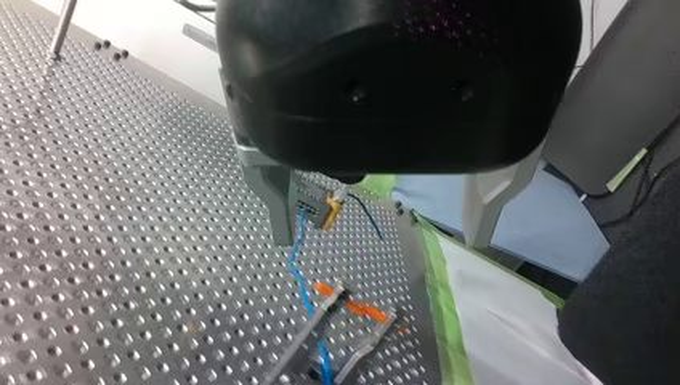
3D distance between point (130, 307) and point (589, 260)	93.9 centimetres
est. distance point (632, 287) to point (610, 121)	66.6 centimetres
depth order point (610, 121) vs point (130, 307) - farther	Point (610, 121)
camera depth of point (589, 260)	101.5 centimetres
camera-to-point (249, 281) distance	43.7 centimetres
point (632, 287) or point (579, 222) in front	Point (632, 287)
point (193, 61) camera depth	102.6 centimetres
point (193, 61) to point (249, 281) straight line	73.5 centimetres
